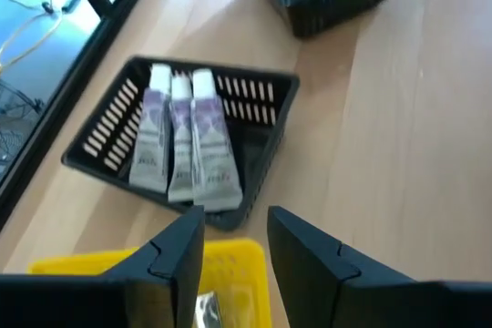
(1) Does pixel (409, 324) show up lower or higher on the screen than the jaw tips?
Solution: lower
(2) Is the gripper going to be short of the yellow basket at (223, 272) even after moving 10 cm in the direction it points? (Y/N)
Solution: N
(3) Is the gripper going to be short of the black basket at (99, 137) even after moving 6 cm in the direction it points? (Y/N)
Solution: Y
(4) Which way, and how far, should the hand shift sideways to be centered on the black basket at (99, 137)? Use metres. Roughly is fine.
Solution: 0.10 to the left
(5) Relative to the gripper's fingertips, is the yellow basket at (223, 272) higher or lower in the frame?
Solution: lower
